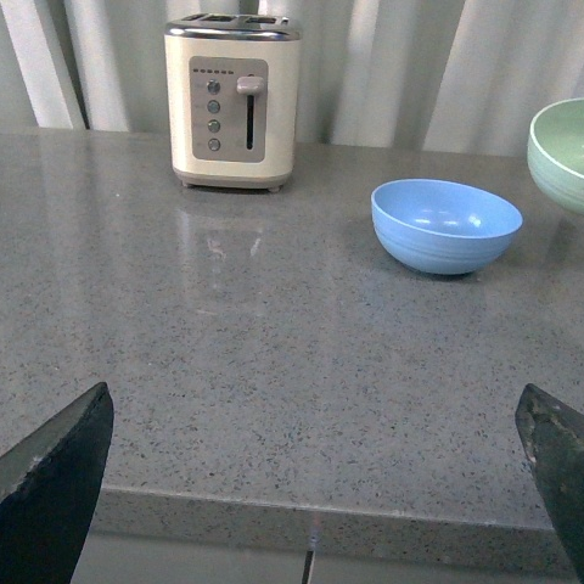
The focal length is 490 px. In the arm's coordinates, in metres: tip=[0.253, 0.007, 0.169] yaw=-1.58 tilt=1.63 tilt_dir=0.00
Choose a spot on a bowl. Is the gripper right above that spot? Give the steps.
Bowl: at (439, 240)
Where the gripper would land: below the image
Offset right in the image ≈ 0.133 m
Offset up in the image ≈ 0.288 m
Image right, in the arm's axes = (cos(yaw), sin(yaw)) = (cos(-1.58), sin(-1.58)) = (-0.009, -1.000)
Image up, in the arm's axes = (-sin(yaw), cos(yaw)) = (1.000, -0.009)
Move = offset right · image right + offset up · image up = 0.133 · (-0.009, -1.000) + 0.288 · (1.000, -0.009) = (0.287, -0.136) m
New position = tip + move = (0.253, 0.007) + (0.287, -0.136) = (0.540, -0.129) m
Length of the move = √(0.287² + (-0.136)²) = 0.318 m
Lined up (within 0.02 m)? 0.318 ≥ 0.02, so no
